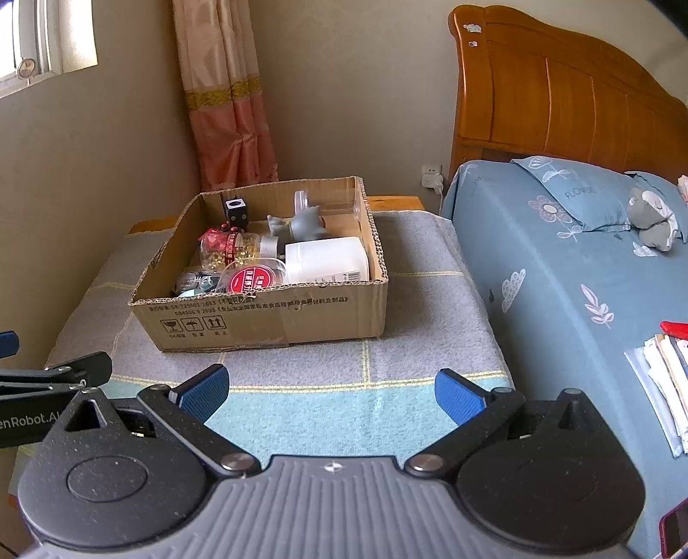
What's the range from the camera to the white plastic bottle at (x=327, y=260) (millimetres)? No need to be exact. Approximately 325 mm.
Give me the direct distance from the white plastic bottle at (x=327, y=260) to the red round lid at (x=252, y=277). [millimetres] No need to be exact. Approximately 79 mm.
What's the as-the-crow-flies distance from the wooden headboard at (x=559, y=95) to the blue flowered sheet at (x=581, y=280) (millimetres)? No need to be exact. Approximately 838 mm.
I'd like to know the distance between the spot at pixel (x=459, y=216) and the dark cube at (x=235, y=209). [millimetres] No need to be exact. Approximately 864 mm.
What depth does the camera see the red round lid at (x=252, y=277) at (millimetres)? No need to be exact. Approximately 320 mm.
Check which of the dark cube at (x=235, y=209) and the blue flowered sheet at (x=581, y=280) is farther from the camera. The blue flowered sheet.
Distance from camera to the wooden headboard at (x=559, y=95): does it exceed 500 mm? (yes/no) Yes.
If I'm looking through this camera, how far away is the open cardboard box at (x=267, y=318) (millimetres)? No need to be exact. Approximately 292 mm.
